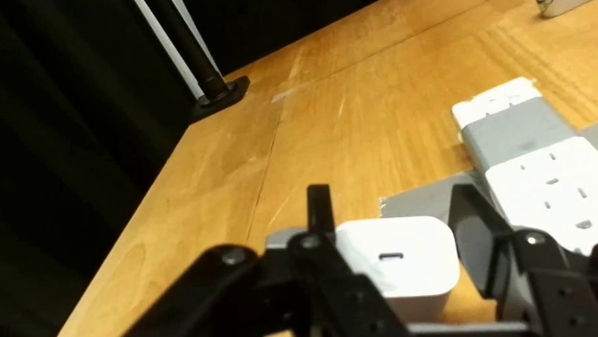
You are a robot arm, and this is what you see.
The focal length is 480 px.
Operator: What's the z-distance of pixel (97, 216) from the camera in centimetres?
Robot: 58.4 cm
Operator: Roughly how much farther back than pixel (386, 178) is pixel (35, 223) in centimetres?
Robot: 18.4 cm
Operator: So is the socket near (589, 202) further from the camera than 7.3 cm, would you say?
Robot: Yes
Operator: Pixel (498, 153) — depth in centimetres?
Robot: 22.3 cm
